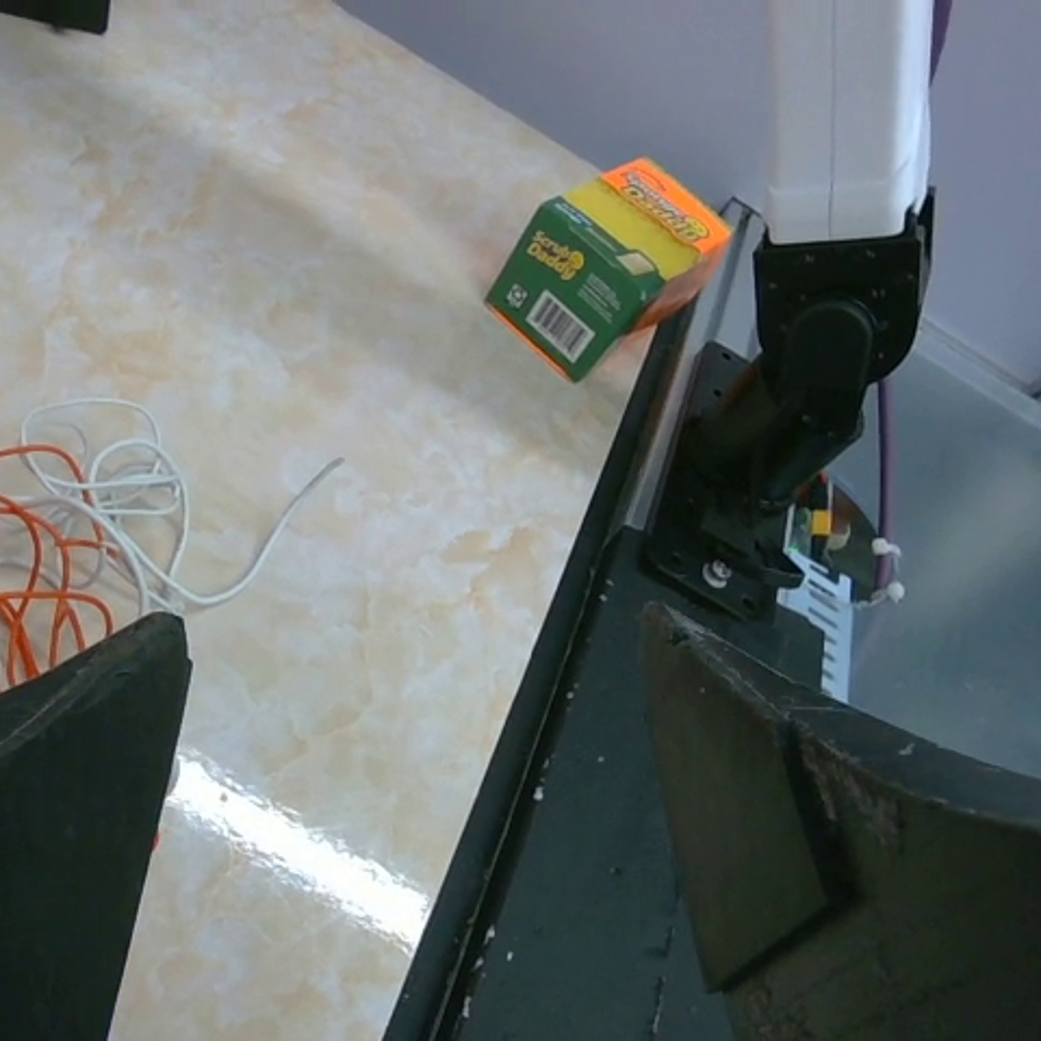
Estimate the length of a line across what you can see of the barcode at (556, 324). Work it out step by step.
Real size: about 3.4 cm
Endpoints: (534, 304), (582, 348)
Size in the image = sqrt((582 - 534)^2 + (348 - 304)^2) = 65 px
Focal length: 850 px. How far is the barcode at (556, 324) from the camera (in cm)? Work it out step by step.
Distance from the camera = focal length * real size / size in the image = 850 * 3.4 / 65 = 44.5 cm
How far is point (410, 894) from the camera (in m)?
0.275
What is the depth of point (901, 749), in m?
0.084
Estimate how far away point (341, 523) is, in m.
0.349
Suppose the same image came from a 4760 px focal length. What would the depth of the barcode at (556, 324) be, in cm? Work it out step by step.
Distance from the camera = focal length * real size / size in the image = 4760 * 3.4 / 65 = 249.0 cm
